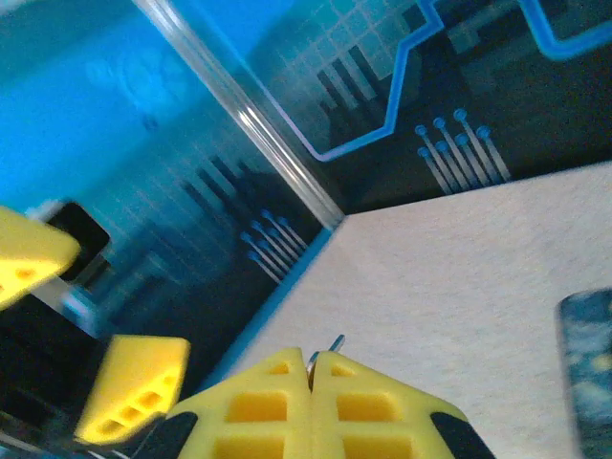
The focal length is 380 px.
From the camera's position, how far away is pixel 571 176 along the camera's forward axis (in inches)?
19.32

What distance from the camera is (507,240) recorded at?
1.576 feet

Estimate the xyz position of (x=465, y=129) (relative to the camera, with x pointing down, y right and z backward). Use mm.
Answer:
(-160, 243, -574)

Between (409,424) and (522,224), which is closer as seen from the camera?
(409,424)

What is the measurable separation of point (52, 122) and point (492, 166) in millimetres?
743

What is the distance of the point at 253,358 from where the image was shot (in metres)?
0.676

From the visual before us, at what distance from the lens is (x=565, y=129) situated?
49.0 centimetres

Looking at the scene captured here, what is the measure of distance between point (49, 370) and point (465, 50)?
55.7cm

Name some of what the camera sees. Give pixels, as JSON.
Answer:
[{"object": "key", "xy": [334, 342]}]

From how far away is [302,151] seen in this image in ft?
2.781

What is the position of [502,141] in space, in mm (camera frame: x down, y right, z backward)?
(-137, 290, -552)

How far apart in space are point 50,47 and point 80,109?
114mm

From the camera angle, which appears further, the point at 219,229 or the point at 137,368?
the point at 219,229

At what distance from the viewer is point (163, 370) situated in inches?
7.31

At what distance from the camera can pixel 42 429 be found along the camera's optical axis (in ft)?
0.620

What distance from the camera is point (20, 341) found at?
0.619 ft

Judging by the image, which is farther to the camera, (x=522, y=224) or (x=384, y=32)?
(x=384, y=32)

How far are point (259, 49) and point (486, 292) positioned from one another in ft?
1.898
